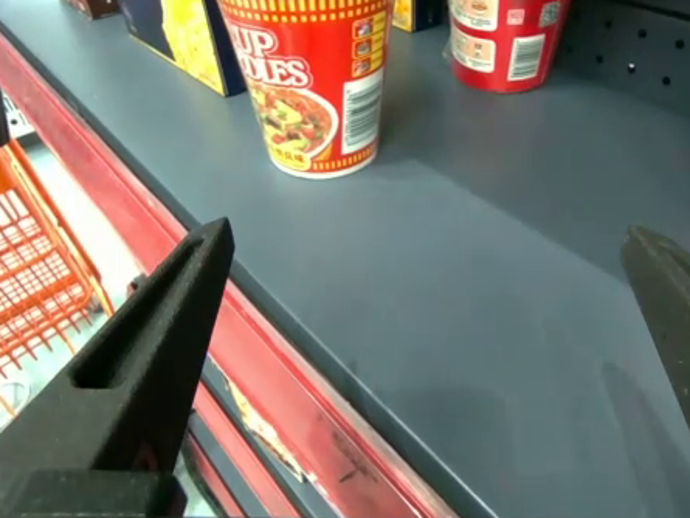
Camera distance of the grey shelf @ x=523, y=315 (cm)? 21.5 centimetres
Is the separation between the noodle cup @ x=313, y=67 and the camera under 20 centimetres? no
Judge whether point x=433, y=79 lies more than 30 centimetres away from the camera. yes
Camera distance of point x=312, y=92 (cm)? 25.4 centimetres
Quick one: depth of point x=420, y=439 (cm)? 18.0 centimetres
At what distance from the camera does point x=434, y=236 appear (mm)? 253 millimetres
